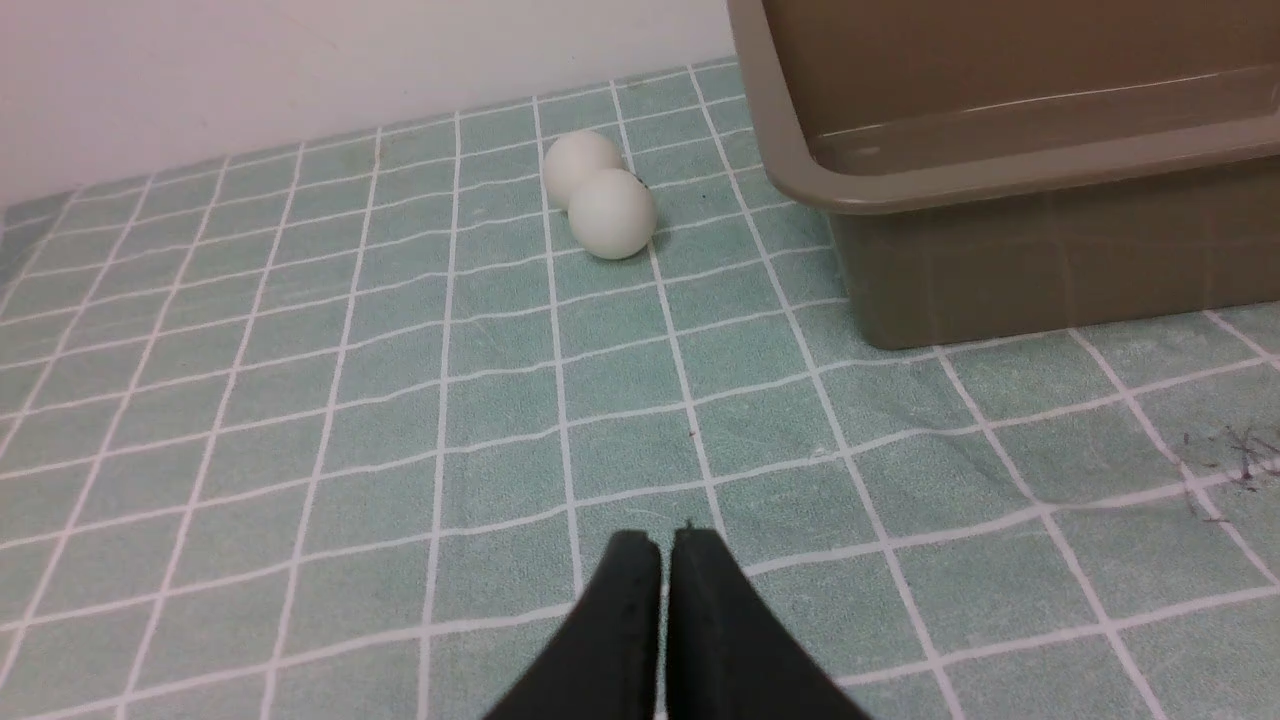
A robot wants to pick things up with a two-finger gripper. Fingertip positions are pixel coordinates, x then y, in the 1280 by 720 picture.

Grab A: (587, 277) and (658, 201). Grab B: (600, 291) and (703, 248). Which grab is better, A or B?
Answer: A

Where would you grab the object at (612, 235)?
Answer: [[536, 274], [694, 200]]

